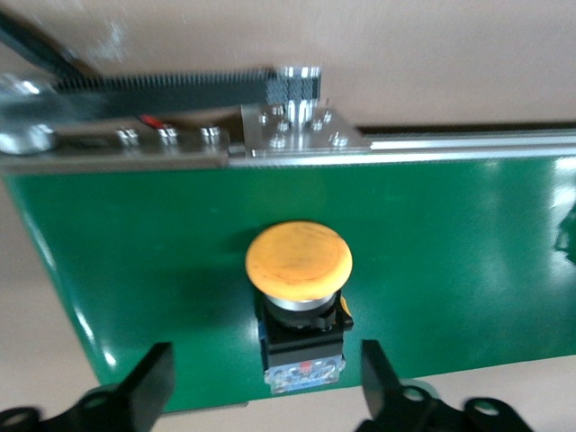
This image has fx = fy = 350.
Where's the yellow-capped button relative to you, gripper frame, all three ways?
To bring the fingertips to the yellow-capped button, the gripper must move 1.4 centimetres right, 4.9 centimetres up and 2.8 centimetres back.
